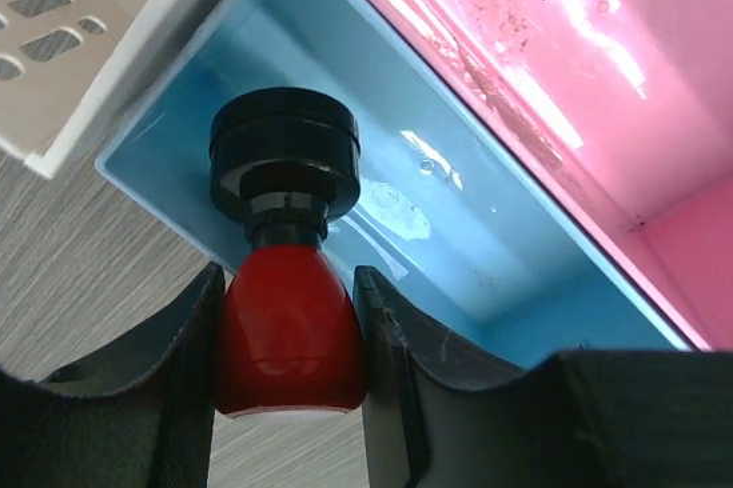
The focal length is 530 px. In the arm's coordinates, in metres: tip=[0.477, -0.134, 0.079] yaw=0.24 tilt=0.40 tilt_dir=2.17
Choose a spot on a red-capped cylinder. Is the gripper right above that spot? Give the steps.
Red-capped cylinder: pixel (286, 336)
Spot straight below the gripper: (295, 268)
Gap right in the image ≈ 0.005 m
Gap up in the image ≈ 0.014 m (measured in the arm's xy plane; from this camera angle, the point appears below the landing spot)
Image right, in the arm's axes = (cos(yaw), sin(yaw)) = (cos(0.24), sin(0.24)) = (0.971, 0.238)
Image up, in the arm's axes = (-sin(yaw), cos(yaw)) = (-0.238, 0.971)
Move = gap right × image right + gap up × image up = 0.005 × (0.971, 0.238) + 0.014 × (-0.238, 0.971) = (0.002, 0.015) m
Target = tip + move = (0.477, -0.134) + (0.002, 0.015) = (0.479, -0.119) m
Distance to move = √(0.002² + 0.015²) = 0.015 m
Lined up (within 0.02 m)? 0.015 < 0.02, so yes
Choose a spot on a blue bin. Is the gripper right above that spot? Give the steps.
Blue bin: pixel (479, 243)
Spot straight below the gripper: (295, 268)
Gap right in the image ≈ 0.063 m
Gap up in the image ≈ -0.024 m (measured in the arm's xy plane; from this camera angle, the point appears above the landing spot)
Image right, in the arm's axes = (cos(yaw), sin(yaw)) = (cos(0.24), sin(0.24)) = (0.971, 0.238)
Image up, in the arm's axes = (-sin(yaw), cos(yaw)) = (-0.238, 0.971)
Move = gap right × image right + gap up × image up = 0.063 × (0.971, 0.238) + (-0.024) × (-0.238, 0.971) = (0.067, -0.008) m
Target = tip + move = (0.477, -0.134) + (0.067, -0.008) = (0.544, -0.142) m
Distance to move = √(0.067² + (-0.008)²) = 0.067 m
Lined up (within 0.02 m)? 0.067 ≥ 0.02, so no
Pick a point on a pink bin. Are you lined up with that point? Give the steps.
Pink bin: pixel (573, 42)
Spot straight below the gripper: (295, 268)
Gap right in the image ≈ 0.078 m
Gap up in the image ≈ 0.055 m
Image right, in the arm's axes = (cos(yaw), sin(yaw)) = (cos(0.24), sin(0.24)) = (0.971, 0.238)
Image up, in the arm's axes = (-sin(yaw), cos(yaw)) = (-0.238, 0.971)
Move = gap right × image right + gap up × image up = 0.078 × (0.971, 0.238) + 0.055 × (-0.238, 0.971) = (0.063, 0.072) m
Target = tip + move = (0.477, -0.134) + (0.063, 0.072) = (0.540, -0.062) m
Distance to move = √(0.063² + 0.072²) = 0.096 m
Lined up (within 0.02 m)? 0.096 ≥ 0.02, so no
